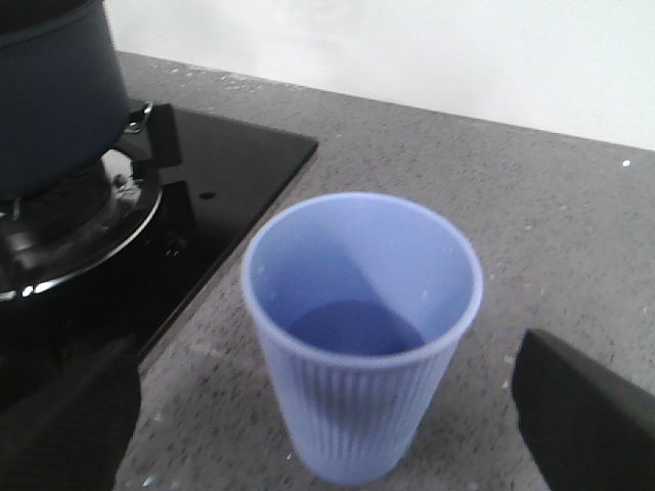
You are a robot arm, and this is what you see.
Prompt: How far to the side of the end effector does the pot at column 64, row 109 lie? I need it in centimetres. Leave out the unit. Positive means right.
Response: -13.5

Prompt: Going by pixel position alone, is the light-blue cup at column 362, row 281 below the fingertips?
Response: no

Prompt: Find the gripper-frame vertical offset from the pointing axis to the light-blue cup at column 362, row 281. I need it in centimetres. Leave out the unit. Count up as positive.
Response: -2.8

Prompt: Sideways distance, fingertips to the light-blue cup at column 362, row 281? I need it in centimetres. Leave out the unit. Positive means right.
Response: 1.5

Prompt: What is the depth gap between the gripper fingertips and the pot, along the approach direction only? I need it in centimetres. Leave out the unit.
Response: 16.9

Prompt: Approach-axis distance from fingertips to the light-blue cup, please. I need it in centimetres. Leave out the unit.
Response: 10.5

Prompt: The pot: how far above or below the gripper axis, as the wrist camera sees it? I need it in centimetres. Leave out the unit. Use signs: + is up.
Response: 4.0

